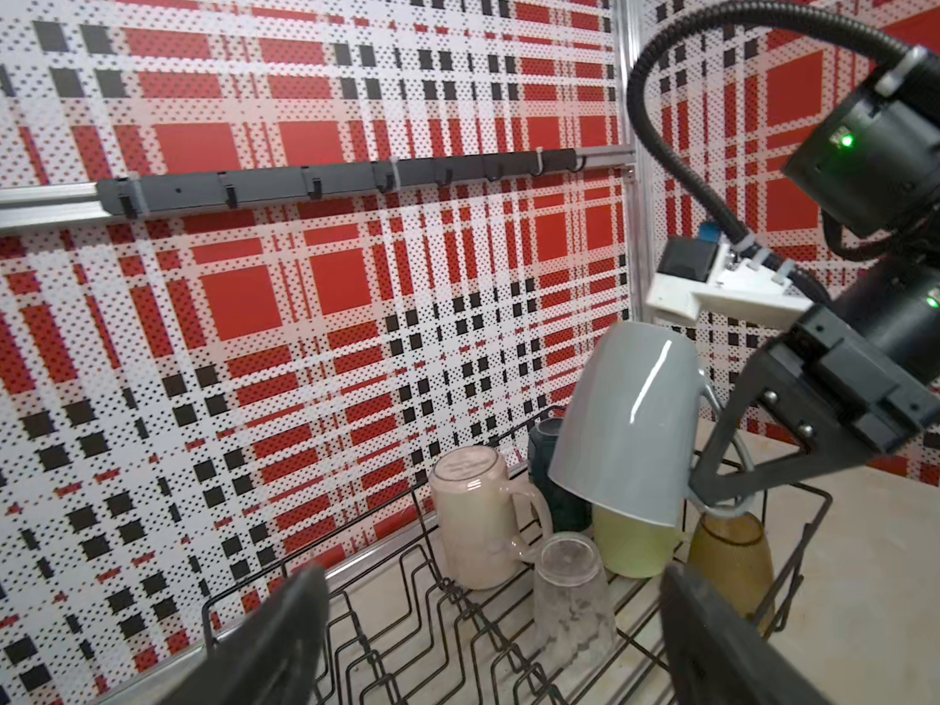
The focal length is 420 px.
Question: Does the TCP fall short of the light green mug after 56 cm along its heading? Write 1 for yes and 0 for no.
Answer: 0

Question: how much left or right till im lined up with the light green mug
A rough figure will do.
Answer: Right by 15 cm.

